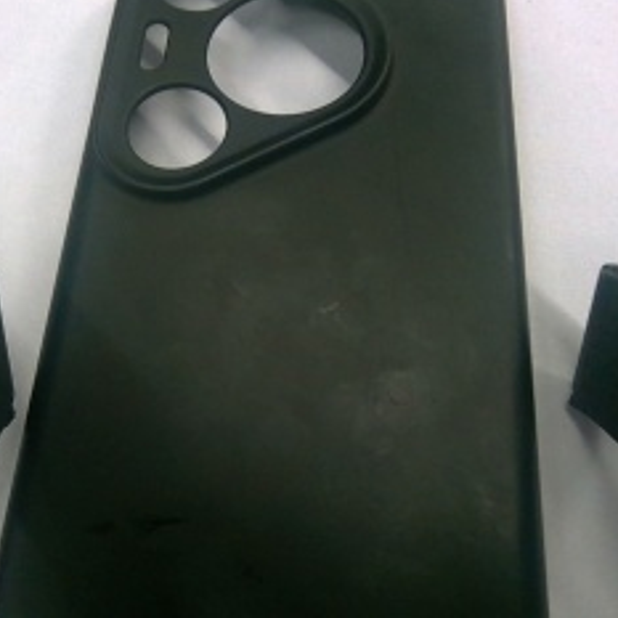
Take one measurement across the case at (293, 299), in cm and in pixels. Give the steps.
Actual size ≈ 7.1 cm
Opposite edges: (54, 299), (523, 299)
Size in pixels = 523 − 54 = 469 px
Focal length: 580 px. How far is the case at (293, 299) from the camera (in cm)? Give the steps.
Distance = focal length × actual size ÷ size in pixels = 580 × 7.1 ÷ 469 = 8.8 cm
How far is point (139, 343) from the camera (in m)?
0.09
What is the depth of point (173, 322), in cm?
9.0
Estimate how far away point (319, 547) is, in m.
0.08
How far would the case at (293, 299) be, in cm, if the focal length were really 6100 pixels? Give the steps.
Distance = focal length × actual size ÷ size in pixels = 6100 × 7.1 ÷ 469 = 92.3 cm
